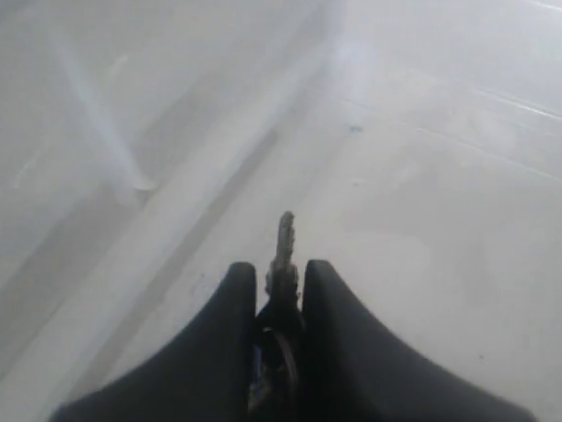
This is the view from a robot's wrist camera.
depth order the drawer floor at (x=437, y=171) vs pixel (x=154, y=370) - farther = the drawer floor at (x=437, y=171)
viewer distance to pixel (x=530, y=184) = 292 millimetres
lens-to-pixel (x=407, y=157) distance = 316 millimetres
